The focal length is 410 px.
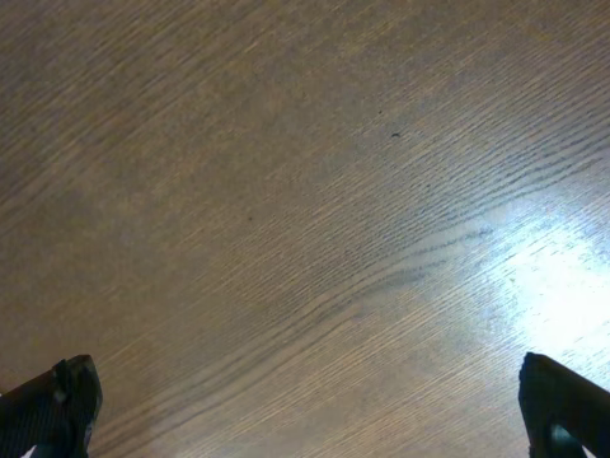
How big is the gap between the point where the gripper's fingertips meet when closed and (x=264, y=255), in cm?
16.0

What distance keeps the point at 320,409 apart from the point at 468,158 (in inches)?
7.42

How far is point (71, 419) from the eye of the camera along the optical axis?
8.4 cm

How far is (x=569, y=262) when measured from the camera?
0.264 meters

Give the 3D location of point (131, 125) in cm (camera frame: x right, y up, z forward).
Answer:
(-9.8, 5.8, 22.9)

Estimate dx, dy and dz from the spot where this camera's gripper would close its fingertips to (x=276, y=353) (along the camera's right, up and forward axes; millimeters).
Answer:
(-17, -46, 174)

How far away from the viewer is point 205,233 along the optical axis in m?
0.247

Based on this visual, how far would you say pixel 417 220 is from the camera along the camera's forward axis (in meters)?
0.252

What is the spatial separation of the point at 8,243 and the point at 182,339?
11.8 centimetres

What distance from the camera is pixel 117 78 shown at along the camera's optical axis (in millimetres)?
223

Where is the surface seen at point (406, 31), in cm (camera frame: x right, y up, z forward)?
(5.5, 10.8, 22.6)

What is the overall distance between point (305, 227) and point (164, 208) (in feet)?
0.276

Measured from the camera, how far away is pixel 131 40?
21.9cm

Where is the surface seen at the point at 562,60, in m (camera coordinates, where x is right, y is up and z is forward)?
(0.146, 0.095, 0.233)

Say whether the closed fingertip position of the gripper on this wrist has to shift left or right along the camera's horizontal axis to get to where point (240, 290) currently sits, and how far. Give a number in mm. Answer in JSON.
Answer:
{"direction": "left", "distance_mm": 38}

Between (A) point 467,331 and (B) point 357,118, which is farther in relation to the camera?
(A) point 467,331

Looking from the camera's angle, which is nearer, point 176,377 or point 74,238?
point 74,238

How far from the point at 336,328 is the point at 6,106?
0.759 feet

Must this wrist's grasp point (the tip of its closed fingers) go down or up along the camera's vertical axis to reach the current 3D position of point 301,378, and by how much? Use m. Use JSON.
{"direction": "down", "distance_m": 0.065}

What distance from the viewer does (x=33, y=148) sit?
0.752ft

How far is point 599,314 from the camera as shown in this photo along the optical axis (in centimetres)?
27.4

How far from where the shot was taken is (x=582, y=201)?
25.4 centimetres

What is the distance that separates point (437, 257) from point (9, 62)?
268mm

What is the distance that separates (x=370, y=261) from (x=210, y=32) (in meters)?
0.160
